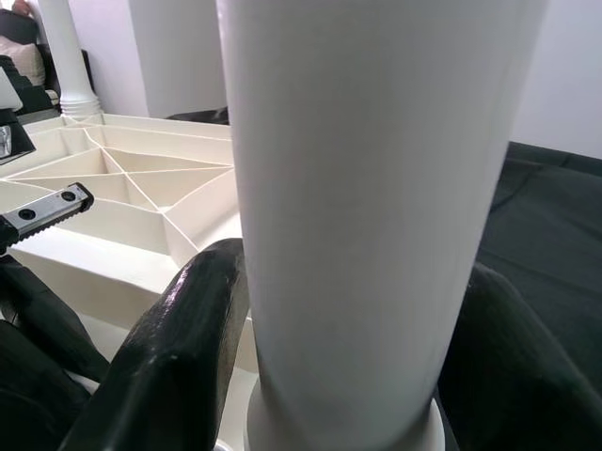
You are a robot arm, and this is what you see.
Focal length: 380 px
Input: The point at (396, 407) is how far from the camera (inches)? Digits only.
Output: 2.4
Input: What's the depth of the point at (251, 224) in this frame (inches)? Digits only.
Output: 2.2
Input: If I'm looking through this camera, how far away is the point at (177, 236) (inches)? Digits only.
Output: 10.1
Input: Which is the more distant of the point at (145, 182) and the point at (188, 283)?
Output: point at (145, 182)
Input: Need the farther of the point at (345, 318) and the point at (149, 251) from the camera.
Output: point at (149, 251)
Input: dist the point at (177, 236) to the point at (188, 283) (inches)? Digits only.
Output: 7.9
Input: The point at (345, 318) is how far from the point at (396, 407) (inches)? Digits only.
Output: 0.8
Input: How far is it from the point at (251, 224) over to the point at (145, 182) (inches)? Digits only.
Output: 11.9
